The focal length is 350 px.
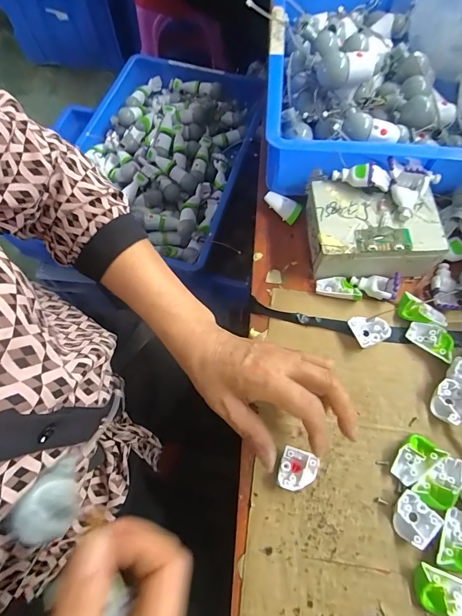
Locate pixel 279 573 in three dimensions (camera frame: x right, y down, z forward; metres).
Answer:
(0.038, 0.208, 0.277)

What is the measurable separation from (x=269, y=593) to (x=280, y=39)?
0.575 meters

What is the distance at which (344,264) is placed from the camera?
35.7cm

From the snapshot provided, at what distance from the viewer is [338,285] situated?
368 millimetres

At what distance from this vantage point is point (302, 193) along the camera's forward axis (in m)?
0.411

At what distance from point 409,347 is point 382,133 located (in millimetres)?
235

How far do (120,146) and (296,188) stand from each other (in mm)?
550

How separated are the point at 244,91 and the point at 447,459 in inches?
35.67

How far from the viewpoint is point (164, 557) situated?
0.176 meters

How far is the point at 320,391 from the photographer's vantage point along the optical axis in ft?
0.859

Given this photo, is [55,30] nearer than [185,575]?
No

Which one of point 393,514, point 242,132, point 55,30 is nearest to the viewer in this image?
point 393,514

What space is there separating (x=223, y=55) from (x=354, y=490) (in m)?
1.356

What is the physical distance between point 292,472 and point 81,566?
0.180m

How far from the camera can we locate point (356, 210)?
14.17 inches

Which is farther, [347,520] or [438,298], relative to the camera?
[438,298]

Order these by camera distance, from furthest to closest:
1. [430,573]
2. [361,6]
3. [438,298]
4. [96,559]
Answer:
1. [361,6]
2. [438,298]
3. [430,573]
4. [96,559]

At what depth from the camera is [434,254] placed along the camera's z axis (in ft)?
1.129

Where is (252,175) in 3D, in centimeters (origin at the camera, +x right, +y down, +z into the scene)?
(4.7, -29.4, 78.4)

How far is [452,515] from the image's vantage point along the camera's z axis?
11.20 inches

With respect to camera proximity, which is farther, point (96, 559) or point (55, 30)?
point (55, 30)

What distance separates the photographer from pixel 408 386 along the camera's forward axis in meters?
0.332

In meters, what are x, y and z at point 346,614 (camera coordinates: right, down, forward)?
(0.086, 0.229, 0.264)
